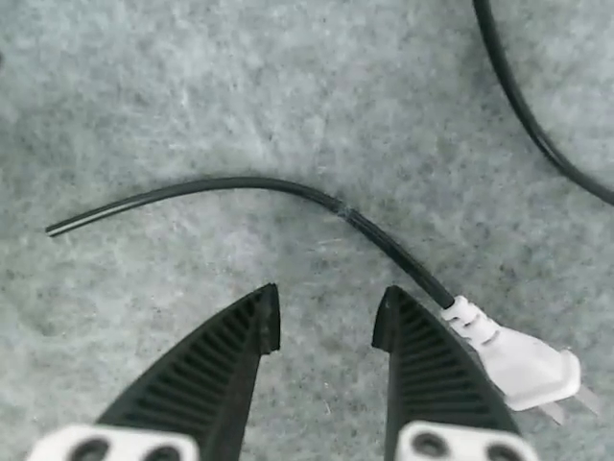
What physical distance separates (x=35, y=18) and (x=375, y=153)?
0.337ft

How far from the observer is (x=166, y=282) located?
0.133 m

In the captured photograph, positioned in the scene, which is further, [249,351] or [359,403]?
[359,403]

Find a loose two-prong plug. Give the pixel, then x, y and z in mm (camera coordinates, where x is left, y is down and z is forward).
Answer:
(522, 367), at (-60, 40, 127)

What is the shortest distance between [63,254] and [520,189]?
0.140 meters

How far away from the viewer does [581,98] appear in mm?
131

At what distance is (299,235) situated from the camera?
13.2 centimetres

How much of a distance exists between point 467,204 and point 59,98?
0.405 feet

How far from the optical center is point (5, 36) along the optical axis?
0.391 ft

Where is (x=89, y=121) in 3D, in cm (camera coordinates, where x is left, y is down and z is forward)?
(6.5, -3.1, 12.4)

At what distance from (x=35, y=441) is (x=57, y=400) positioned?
0.054 feet

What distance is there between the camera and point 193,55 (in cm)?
12.3

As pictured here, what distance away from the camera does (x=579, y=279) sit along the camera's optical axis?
14.1 cm

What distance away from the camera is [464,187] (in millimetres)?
133

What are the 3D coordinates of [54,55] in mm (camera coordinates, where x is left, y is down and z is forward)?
(73, -49, 121)

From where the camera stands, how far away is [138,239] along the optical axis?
13.0 cm

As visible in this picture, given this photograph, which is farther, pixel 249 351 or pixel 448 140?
pixel 448 140

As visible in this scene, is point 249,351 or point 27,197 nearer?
point 249,351
